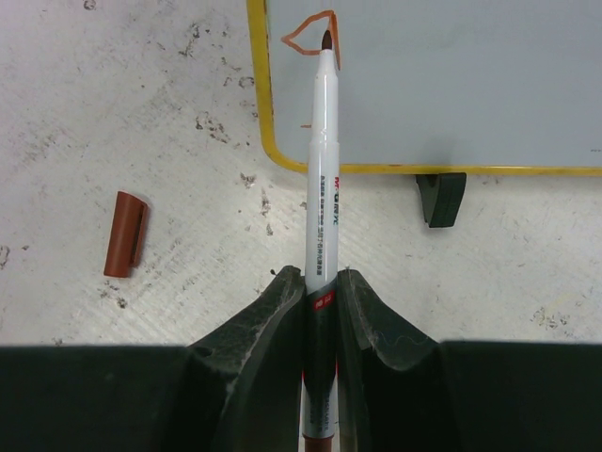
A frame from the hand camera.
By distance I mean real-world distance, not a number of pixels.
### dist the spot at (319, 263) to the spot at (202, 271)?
10.3 cm

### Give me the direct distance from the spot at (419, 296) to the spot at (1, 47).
26.3 cm

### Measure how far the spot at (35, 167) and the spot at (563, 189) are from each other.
28.6 cm

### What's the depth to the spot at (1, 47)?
23.2 cm

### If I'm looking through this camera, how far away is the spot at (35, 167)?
22.1 cm

